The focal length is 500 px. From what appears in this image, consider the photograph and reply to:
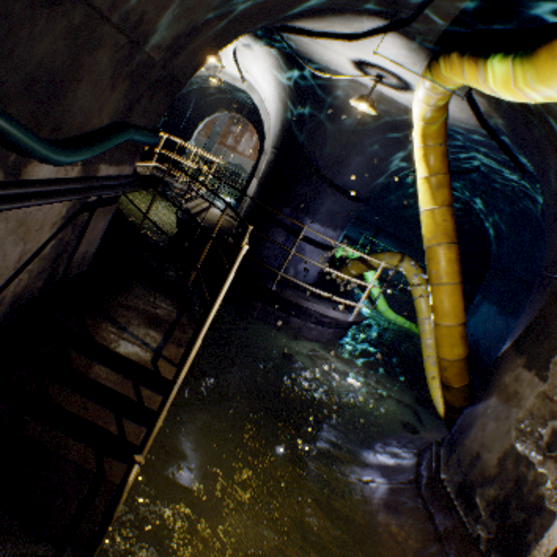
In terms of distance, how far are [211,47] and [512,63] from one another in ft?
9.28

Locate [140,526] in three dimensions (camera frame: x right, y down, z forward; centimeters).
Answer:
(-109, 192, 399)

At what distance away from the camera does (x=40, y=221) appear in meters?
3.50

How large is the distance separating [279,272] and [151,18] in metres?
6.36

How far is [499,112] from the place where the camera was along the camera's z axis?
6296mm

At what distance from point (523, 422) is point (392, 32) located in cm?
415

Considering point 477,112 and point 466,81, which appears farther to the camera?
point 477,112

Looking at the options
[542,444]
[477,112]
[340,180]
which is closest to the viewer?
[542,444]

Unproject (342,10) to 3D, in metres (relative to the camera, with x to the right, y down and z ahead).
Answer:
(0.65, -2.79, 5.11)

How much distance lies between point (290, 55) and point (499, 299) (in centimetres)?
857

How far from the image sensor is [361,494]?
5.78 m

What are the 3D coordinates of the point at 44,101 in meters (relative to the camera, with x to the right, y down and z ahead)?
(-1.30, -0.99, 2.63)

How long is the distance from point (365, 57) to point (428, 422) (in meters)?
6.26

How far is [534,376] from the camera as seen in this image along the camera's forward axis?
208 inches

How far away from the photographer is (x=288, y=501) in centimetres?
533

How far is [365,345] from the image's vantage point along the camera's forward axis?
38.9 ft

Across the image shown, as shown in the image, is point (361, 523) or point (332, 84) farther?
point (332, 84)

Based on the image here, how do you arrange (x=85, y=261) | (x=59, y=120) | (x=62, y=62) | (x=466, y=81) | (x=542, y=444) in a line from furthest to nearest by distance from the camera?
1. (x=85, y=261)
2. (x=542, y=444)
3. (x=466, y=81)
4. (x=59, y=120)
5. (x=62, y=62)

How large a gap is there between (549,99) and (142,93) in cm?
293

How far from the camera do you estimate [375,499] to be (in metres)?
5.74

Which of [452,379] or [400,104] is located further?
[400,104]

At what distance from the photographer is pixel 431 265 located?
675 cm

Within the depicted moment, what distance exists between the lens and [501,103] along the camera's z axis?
5.98 m
